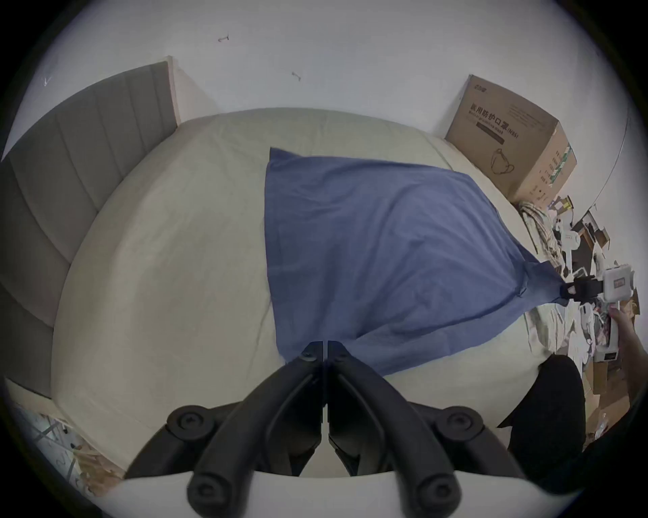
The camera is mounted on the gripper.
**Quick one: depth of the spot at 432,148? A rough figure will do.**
65 cm from the camera.

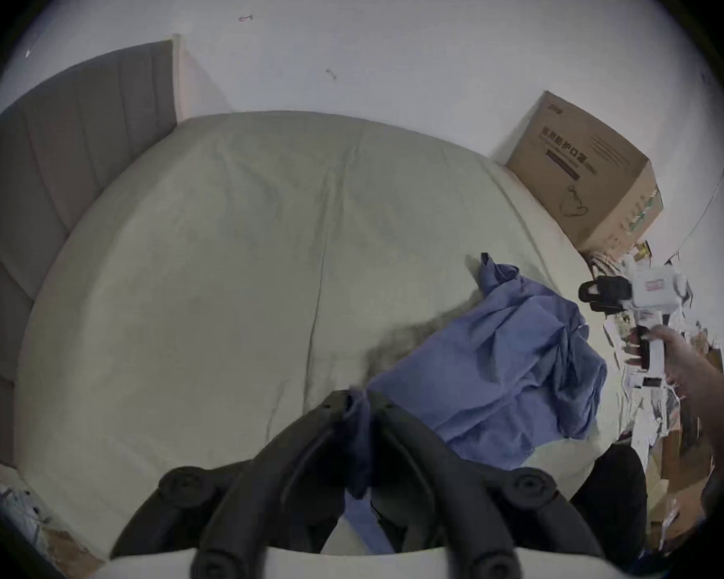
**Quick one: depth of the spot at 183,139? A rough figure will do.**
44 cm from the camera.

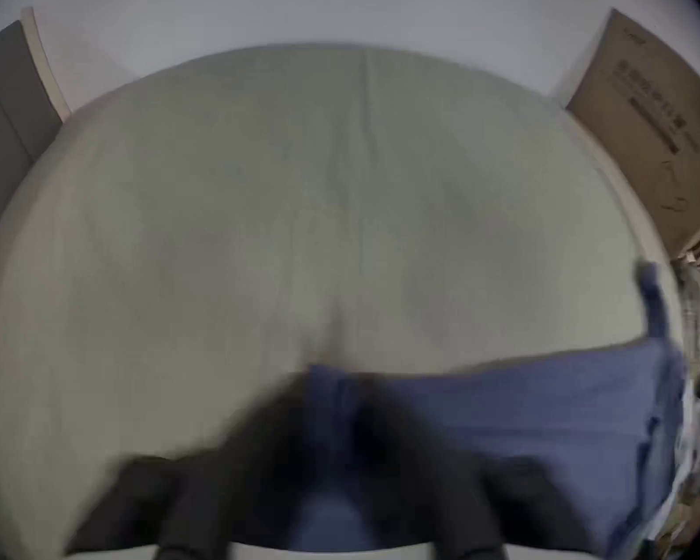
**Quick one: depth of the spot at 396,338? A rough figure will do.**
13 cm from the camera.

